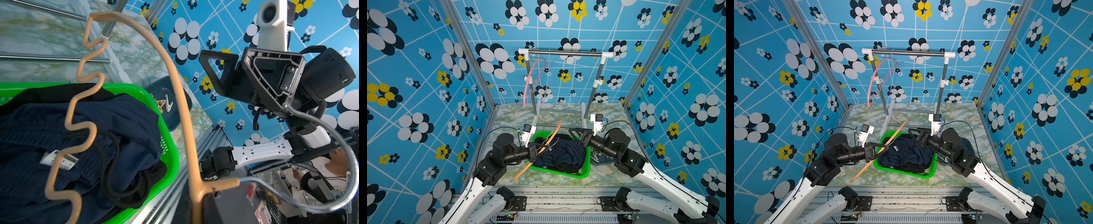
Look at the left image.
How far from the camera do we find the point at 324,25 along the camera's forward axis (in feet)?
1.613

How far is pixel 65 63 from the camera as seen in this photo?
43.2 cm

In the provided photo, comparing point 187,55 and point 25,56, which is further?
point 187,55

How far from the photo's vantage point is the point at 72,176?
22.3 centimetres

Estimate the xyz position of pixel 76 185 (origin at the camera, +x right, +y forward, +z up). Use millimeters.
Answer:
(-149, 233, -101)

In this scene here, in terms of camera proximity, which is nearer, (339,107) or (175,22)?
(339,107)

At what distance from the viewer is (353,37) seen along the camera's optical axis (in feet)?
1.502

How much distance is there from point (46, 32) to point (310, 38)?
89.4 cm

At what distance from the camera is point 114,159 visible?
0.259 meters

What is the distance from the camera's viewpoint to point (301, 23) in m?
0.527

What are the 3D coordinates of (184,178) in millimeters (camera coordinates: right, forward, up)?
(23, 527, -220)

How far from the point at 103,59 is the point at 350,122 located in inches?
37.39

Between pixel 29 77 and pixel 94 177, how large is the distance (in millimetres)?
293

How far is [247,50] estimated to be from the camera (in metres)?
0.137

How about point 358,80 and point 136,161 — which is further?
point 358,80

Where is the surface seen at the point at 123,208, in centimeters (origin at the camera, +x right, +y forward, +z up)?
(-9.3, 26.4, -15.3)

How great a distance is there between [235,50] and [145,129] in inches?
23.22

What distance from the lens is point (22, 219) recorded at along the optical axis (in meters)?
0.196

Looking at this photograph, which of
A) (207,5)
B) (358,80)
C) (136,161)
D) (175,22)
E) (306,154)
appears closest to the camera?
(136,161)

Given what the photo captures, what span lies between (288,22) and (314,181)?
795 millimetres

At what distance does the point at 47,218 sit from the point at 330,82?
1.399ft

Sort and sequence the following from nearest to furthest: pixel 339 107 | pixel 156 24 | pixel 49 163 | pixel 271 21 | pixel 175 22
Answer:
1. pixel 271 21
2. pixel 49 163
3. pixel 339 107
4. pixel 175 22
5. pixel 156 24

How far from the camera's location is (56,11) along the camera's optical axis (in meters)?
0.475
